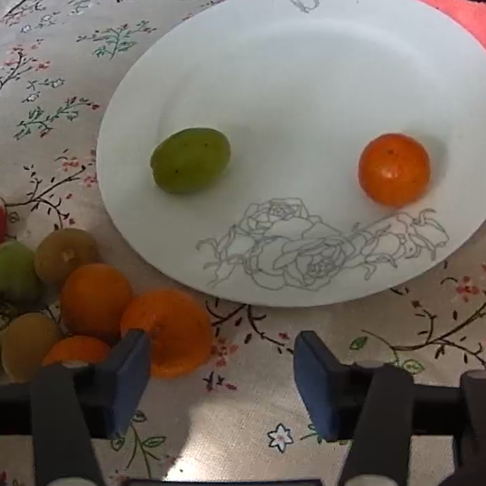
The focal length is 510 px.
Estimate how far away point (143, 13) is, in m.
0.35
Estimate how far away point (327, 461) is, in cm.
16.2
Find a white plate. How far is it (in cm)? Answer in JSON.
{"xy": [297, 70], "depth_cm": 26.0}
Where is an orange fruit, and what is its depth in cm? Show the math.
Location: (169, 329)
Edge pixels: (143, 294), (198, 369)
Apparent size = √((198 − 143)² + (369 − 294)²) = 93 px
True size ≈ 3.3 cm
Depth = focal length × true size / apparent size = 510 × 3.3 / 93 = 18.1 cm
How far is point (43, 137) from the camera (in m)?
0.28
